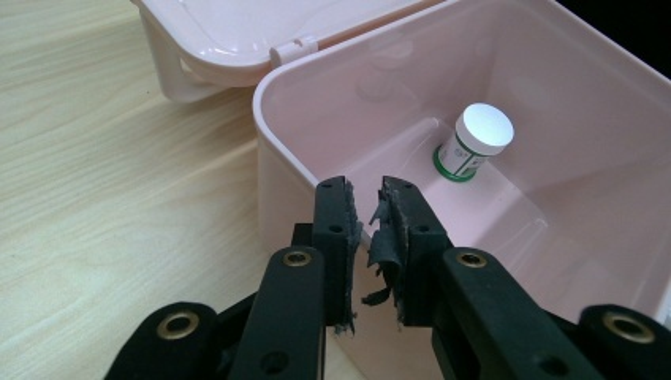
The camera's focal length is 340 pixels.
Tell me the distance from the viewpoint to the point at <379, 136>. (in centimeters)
28.0 cm
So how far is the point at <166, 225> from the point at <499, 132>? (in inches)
9.4 in
